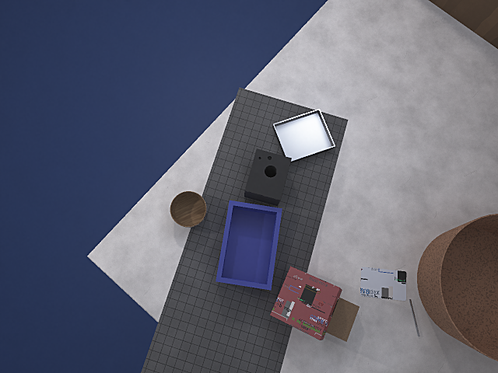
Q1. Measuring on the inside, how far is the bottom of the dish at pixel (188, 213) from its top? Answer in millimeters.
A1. Around 28 millimeters.

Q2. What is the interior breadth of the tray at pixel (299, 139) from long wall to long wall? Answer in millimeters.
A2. Around 81 millimeters.

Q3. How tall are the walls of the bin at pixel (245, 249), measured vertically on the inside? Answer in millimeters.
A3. Around 38 millimeters.

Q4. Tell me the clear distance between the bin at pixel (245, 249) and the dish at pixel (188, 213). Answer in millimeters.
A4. Around 40 millimeters.

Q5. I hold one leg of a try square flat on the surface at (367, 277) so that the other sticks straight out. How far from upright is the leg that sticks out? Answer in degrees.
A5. Around 0 deg.

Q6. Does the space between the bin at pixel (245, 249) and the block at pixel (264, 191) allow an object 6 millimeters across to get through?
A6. Yep.

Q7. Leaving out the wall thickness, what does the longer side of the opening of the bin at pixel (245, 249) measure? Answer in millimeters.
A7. Around 130 millimeters.

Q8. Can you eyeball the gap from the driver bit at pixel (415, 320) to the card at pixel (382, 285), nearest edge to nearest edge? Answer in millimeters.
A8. Around 5 millimeters.

